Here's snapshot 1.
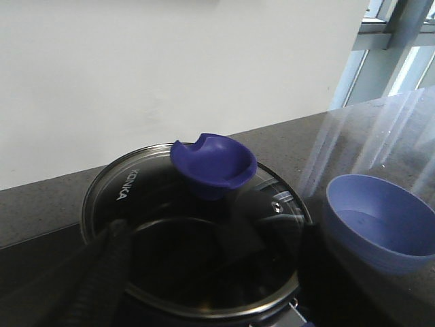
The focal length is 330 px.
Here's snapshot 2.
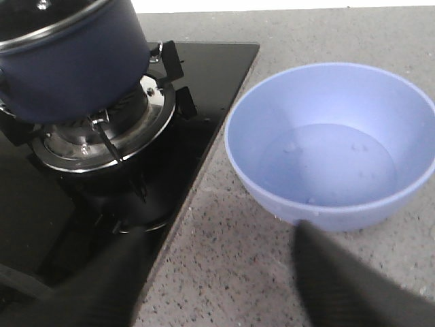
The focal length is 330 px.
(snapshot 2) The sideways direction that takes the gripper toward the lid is left.
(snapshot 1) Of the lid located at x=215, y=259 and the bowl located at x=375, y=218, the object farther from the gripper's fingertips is the bowl.
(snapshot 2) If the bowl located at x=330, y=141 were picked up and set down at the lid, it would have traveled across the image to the left.
